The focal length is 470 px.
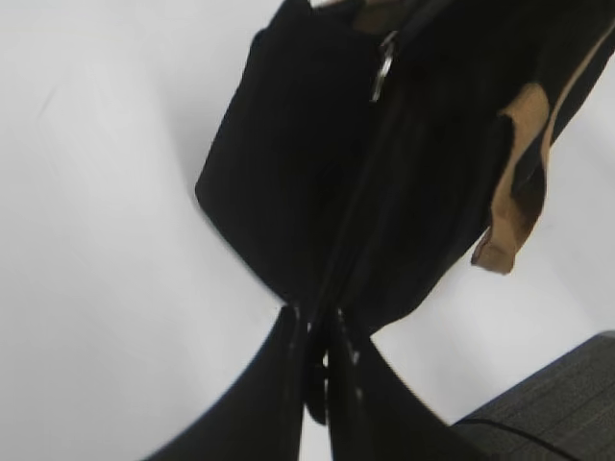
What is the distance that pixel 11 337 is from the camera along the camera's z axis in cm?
24.3

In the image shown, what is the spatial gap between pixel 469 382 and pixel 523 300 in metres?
0.08

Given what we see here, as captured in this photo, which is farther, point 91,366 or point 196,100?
point 196,100

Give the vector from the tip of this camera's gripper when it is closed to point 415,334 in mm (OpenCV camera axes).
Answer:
(67, 44, 190)

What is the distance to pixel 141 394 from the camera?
24.1 centimetres

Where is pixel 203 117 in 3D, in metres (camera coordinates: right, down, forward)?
(-0.078, -0.072, 0.342)

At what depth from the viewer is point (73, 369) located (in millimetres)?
242

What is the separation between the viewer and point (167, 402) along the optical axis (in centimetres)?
24.1

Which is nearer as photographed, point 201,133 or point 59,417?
point 59,417

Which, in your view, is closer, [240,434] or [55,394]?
[240,434]

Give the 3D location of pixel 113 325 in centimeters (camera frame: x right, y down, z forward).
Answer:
(-10.5, 5.8, 25.5)

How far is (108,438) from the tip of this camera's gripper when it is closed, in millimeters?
166

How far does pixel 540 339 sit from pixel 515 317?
21 millimetres

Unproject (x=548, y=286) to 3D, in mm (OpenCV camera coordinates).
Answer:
(178, 52, 355)

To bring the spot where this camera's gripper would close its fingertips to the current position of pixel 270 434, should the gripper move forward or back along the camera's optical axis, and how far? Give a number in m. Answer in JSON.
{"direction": "back", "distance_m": 0.053}

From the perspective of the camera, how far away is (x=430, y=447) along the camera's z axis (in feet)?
0.21

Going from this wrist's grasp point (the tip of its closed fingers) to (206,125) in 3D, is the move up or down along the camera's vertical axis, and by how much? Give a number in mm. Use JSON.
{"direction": "up", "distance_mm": 99}

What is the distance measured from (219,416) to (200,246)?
0.23m

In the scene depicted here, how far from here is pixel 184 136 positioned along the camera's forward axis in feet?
1.09

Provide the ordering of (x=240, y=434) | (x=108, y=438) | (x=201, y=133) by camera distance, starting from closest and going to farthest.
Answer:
(x=240, y=434), (x=108, y=438), (x=201, y=133)

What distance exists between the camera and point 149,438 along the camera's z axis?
0.23m

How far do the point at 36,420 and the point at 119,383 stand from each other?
0.04 metres

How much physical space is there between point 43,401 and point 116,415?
0.04m

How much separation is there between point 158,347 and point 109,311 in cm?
3.3

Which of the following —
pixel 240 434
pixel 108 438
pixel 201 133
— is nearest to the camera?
pixel 240 434

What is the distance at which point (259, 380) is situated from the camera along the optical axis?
0.08 m

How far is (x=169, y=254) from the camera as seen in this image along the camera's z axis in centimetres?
28.8
